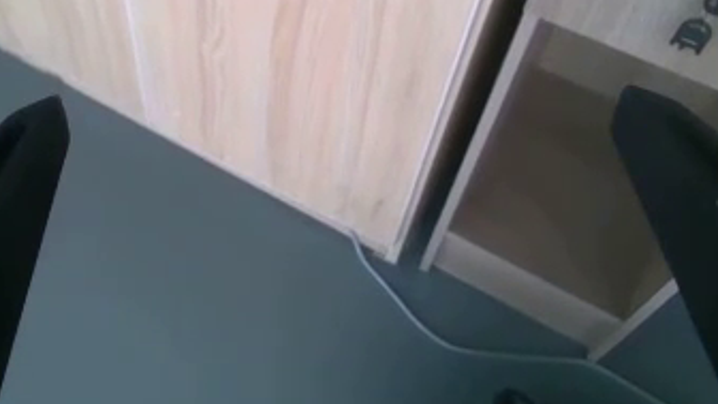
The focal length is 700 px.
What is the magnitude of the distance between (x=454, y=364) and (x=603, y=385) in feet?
0.684

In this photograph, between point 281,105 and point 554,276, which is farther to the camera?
point 554,276

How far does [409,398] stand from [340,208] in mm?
268

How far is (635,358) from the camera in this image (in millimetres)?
1081

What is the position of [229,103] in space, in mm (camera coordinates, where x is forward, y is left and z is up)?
(893, 168, 126)

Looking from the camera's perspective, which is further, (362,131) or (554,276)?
(554,276)

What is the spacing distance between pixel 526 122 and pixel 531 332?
31.3cm

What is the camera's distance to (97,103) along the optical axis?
1.148 m

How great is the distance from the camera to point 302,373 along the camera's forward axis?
3.181 ft

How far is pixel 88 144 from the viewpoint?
110.5 cm

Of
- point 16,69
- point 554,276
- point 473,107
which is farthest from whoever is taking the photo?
point 16,69

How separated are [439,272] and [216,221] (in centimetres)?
34.3

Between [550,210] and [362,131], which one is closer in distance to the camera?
[362,131]

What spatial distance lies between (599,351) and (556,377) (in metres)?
0.068

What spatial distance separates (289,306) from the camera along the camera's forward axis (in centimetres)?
101.9

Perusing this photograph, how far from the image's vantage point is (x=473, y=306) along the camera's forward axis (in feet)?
3.531

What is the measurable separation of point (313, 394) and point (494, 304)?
0.999 feet

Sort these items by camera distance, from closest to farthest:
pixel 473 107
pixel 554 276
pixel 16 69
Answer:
pixel 473 107, pixel 554 276, pixel 16 69

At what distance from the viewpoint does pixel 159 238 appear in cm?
103.7

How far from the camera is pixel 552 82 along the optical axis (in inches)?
46.36

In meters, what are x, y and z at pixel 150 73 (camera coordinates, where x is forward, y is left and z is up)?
(0.914, 0.280, 0.171)

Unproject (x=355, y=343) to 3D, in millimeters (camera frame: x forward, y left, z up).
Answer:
(1008, 8, -195)

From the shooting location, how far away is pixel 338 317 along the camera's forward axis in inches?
40.29
